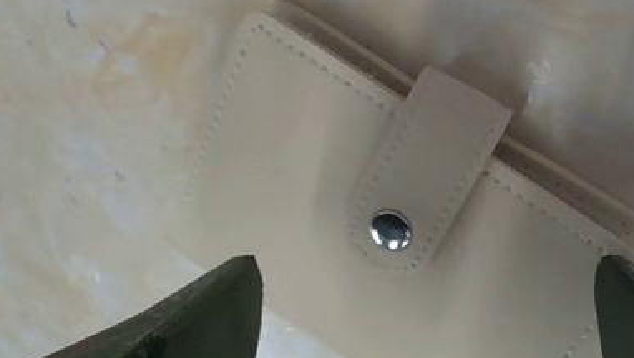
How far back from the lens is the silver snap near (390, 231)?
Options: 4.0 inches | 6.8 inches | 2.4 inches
6.8 inches

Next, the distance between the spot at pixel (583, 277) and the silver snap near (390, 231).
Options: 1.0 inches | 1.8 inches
1.8 inches

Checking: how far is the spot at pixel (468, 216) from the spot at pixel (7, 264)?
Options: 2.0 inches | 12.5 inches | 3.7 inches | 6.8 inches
6.8 inches

